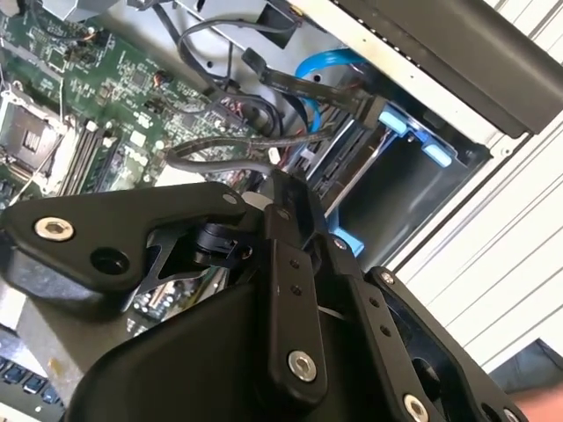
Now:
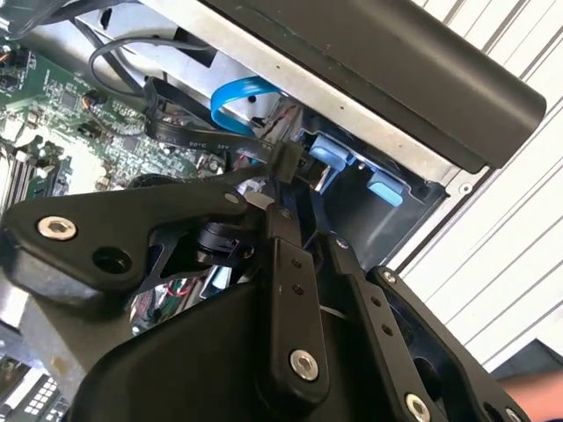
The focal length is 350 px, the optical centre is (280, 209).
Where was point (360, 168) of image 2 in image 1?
[409, 140]
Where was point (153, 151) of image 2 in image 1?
[208, 129]
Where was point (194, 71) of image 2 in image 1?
[269, 52]
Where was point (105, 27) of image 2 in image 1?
[199, 10]
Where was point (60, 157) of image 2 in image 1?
[123, 130]
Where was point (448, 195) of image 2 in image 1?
[491, 157]
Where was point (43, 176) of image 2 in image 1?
[108, 145]
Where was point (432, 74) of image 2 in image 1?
[487, 52]
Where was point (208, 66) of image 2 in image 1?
[283, 48]
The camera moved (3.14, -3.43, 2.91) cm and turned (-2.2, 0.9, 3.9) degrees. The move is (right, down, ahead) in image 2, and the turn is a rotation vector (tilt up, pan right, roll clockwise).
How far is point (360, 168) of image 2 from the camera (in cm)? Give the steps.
Same point in image 1: (409, 140)
Lens distortion: small
Without the rotation = (409, 140) rotated by (2.2, -0.9, -3.9) degrees = (398, 118)
Disparity in y = 118 - 168 = -50 px
Pixels from centre = 118 - 209 = -91 px
Depth = (focal length * move down - pixels from centre * move ahead) / disparity = (350 * (-3.43) - (-91) * 2.91) / (-50) = (-1200.5 - (-264.81)) / (-50) = -935.69 / (-50) = 18.7 cm
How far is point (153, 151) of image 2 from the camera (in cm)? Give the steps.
Same point in image 1: (208, 129)
Lens distortion: small
Without the rotation = (208, 129) rotated by (2.2, -0.9, -3.9) degrees = (196, 120)
Disparity in x = 196 - 153 = 43 px
Pixels from centre = 196 - 280 = -84 px
Depth = (focal length * move right - pixels from centre * move ahead) / disparity = (350 * 3.14 - (-84) * 2.91) / 43 = (1099 - (-244.44)) / 43 = 1343.44 / 43 = 31.2 cm
